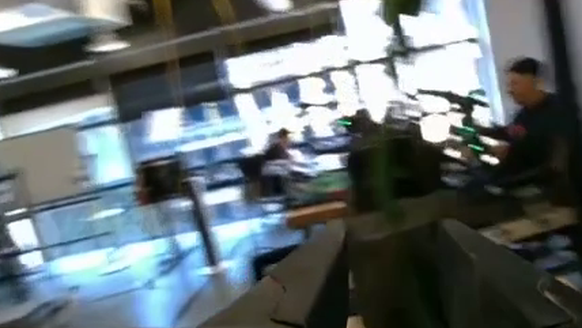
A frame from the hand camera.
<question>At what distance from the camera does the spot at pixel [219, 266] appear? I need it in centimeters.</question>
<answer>416.1</answer>
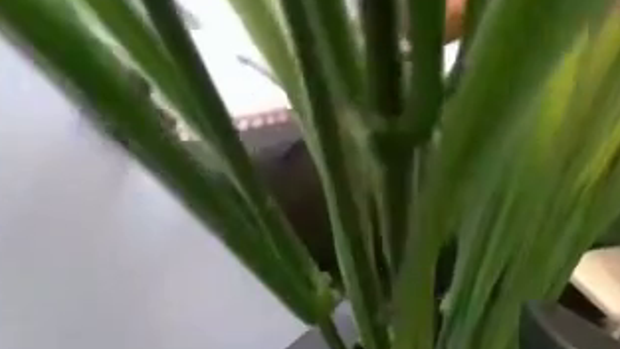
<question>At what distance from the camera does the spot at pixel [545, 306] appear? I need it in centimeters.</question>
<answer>9.6</answer>
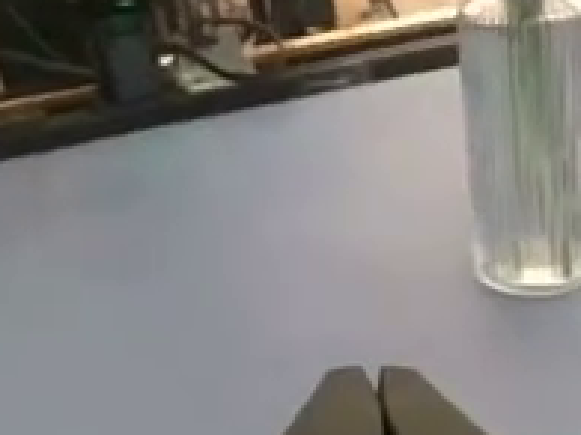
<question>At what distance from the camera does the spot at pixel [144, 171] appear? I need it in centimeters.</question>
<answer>59.3</answer>
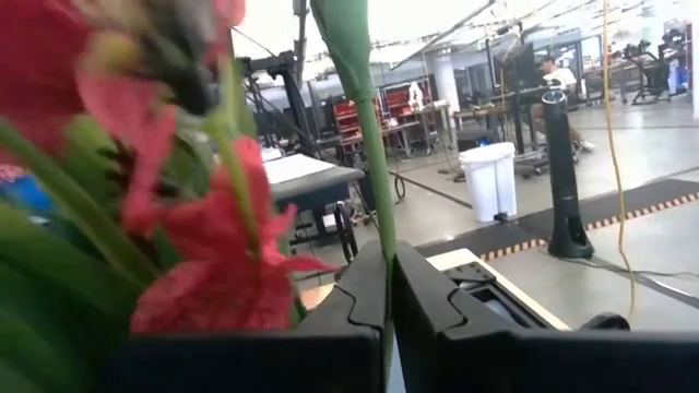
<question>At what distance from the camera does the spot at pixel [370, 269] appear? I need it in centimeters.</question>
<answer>8.3</answer>
